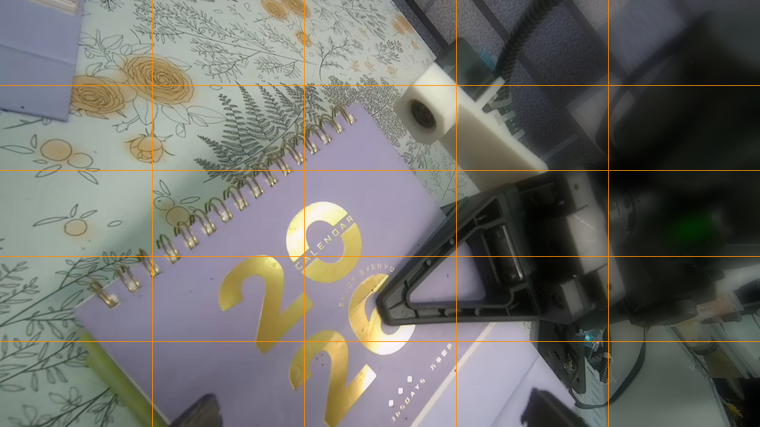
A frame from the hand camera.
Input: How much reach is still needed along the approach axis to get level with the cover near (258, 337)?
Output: About 4.0 cm.
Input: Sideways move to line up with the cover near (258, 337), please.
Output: My estimate is 4.9 cm to the left.
